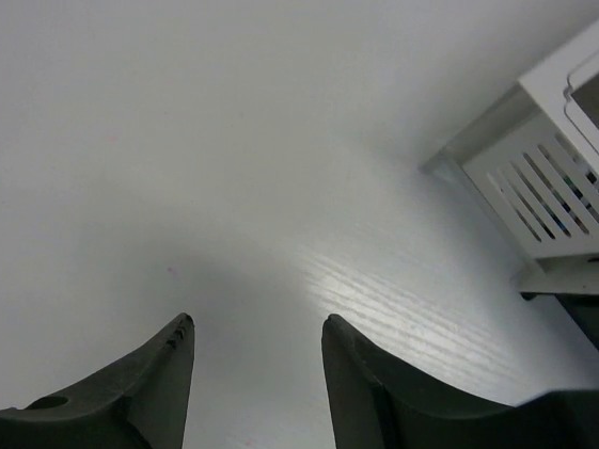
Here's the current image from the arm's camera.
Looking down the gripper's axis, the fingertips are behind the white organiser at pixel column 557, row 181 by 7.6 cm.
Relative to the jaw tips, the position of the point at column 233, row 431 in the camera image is lower.
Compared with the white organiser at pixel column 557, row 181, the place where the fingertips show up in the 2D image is lower.
